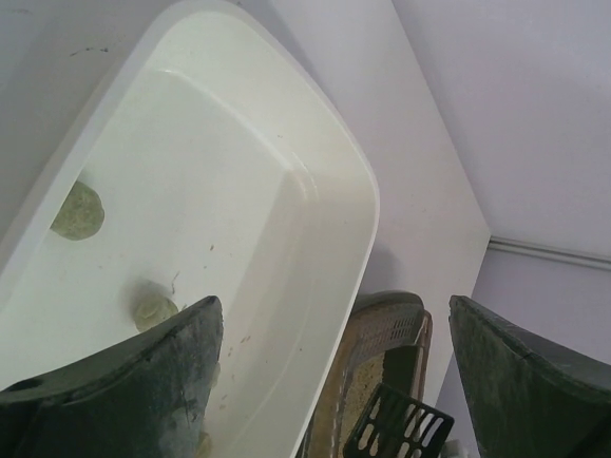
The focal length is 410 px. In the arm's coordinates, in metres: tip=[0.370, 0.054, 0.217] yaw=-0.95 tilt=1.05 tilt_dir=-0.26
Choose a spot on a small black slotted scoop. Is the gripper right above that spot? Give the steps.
Small black slotted scoop: at (397, 438)
Spot straight below the gripper: (96, 234)
Offset right in the picture: about 0.242 m
Offset up in the picture: about -0.276 m
Picture right, in the arm's axes = (cos(yaw), sin(yaw)) = (cos(-0.95), sin(-0.95)) = (0.582, -0.813)
Picture up, in the arm's axes = (-sin(yaw), cos(yaw)) = (0.813, 0.582)
Move = offset right * picture right + offset up * picture up = 0.242 * (0.582, -0.813) + (-0.276) * (0.813, 0.582) = (-0.084, -0.357) m
Goal = tip + move = (0.370, 0.054) + (-0.084, -0.357) = (0.286, -0.303) m
Length of the move = sqrt((-0.084)^2 + (-0.357)^2) = 0.367 m
Lined up (within 0.02 m)? 0.367 >= 0.02, so no
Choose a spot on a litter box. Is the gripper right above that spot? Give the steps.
Litter box: at (233, 182)
Spot straight below the gripper: (96, 234)
Offset right in the picture: about 0.124 m
Offset up in the picture: about 0.020 m
Picture right, in the arm's axes = (cos(yaw), sin(yaw)) = (cos(-0.95), sin(-0.95)) = (0.582, -0.813)
Picture up, in the arm's axes = (-sin(yaw), cos(yaw)) = (0.813, 0.582)
Move = offset right * picture right + offset up * picture up = 0.124 * (0.582, -0.813) + 0.020 * (0.813, 0.582) = (0.088, -0.089) m
Goal = tip + move = (0.370, 0.054) + (0.088, -0.089) = (0.458, -0.035) m
Length of the move = sqrt(0.088^2 + (-0.089)^2) = 0.125 m
Lined up (within 0.02 m)? 0.125 >= 0.02, so no
